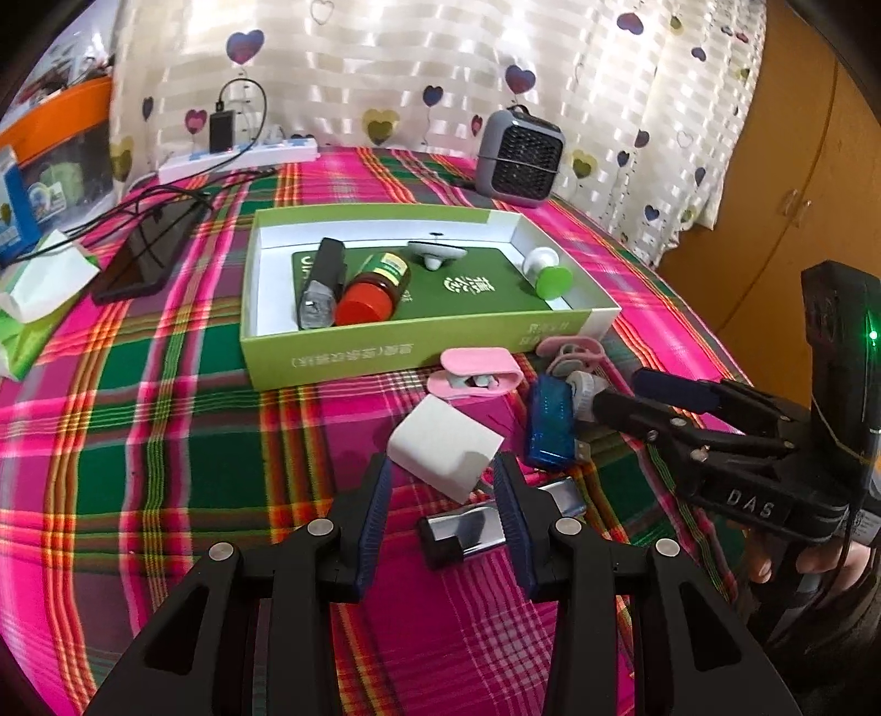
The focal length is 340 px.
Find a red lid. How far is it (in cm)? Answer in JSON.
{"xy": [365, 302], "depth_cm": 16.3}
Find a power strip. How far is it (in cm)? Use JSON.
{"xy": [292, 150], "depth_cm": 37.9}
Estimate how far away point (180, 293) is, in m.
0.180
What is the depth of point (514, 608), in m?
0.110
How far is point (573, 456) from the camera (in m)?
0.152
